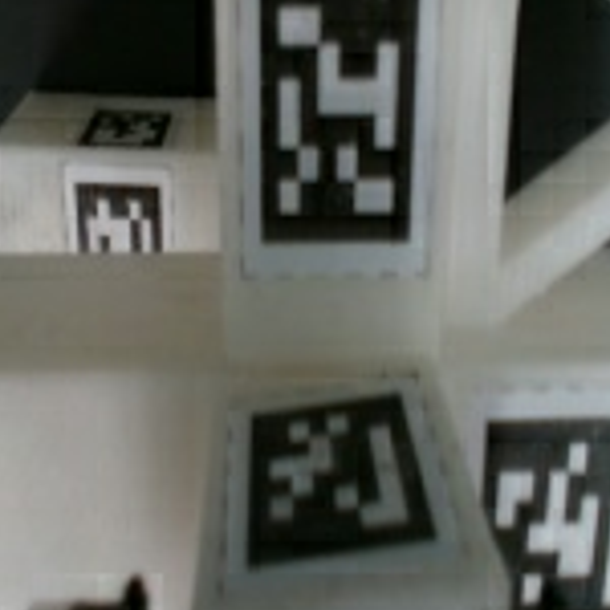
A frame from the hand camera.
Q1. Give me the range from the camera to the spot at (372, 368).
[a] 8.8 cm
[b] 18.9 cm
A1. a

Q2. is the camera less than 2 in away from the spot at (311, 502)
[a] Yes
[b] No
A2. b

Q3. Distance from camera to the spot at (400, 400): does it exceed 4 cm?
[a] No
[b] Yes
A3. b

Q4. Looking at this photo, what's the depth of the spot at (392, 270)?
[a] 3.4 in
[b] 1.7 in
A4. a

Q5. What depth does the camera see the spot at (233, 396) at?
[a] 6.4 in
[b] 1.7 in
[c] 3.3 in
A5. c

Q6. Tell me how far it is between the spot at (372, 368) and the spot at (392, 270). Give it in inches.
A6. 0.3 in

